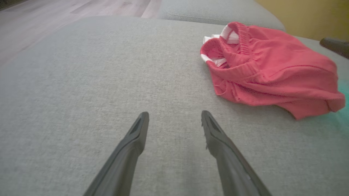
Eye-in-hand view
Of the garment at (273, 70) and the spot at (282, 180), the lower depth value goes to the spot at (282, 180).
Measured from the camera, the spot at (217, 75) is 0.168 meters away.
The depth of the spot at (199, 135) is 0.137 meters.
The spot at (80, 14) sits 1.290 meters from the camera.
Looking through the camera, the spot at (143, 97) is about 0.159 meters away.
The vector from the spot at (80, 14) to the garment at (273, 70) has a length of 1.772 meters.
